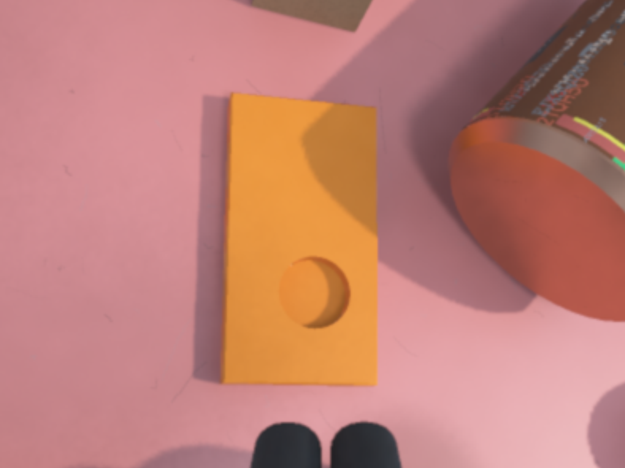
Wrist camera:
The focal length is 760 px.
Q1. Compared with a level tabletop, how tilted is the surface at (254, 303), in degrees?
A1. 0°

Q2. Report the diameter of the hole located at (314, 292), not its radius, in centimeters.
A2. 2.1 centimetres

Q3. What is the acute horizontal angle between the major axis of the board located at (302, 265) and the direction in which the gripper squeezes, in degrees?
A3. 89°

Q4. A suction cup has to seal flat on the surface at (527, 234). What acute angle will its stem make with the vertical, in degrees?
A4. 90°

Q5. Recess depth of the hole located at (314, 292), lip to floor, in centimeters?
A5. 0.6 centimetres

